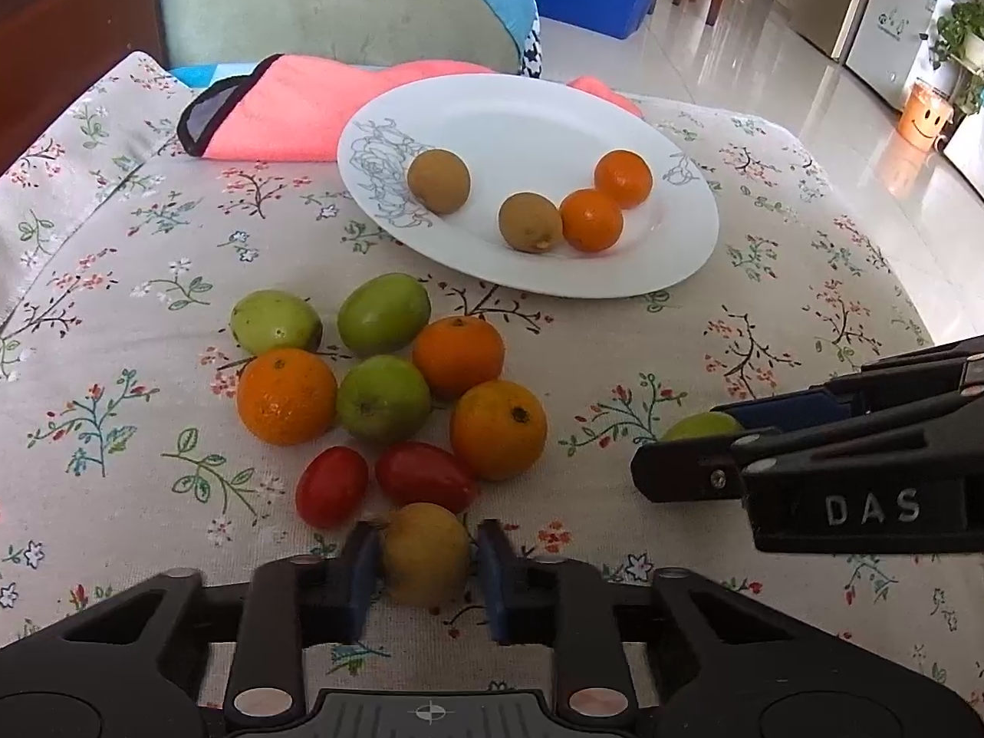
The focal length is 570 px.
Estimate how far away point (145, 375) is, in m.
0.203
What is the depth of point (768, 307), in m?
0.253
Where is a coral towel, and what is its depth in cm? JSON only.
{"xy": [288, 111], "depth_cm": 29.1}
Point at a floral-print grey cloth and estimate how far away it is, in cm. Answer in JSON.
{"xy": [46, 443], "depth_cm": 18.3}
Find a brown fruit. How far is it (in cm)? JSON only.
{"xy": [531, 225], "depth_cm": 23.5}
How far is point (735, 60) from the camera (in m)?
1.600
